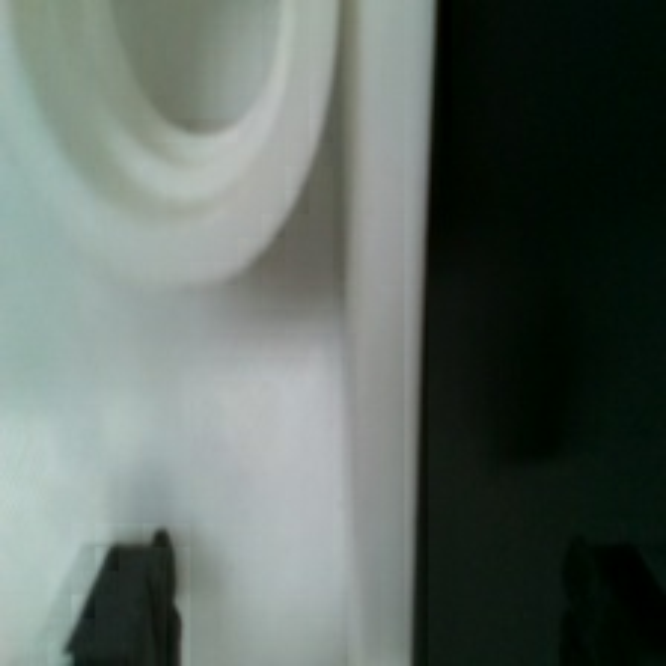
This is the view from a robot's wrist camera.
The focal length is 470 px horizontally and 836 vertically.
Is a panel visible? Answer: yes
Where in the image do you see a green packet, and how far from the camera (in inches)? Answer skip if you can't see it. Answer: skip
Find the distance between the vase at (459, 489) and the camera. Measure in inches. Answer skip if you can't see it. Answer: skip
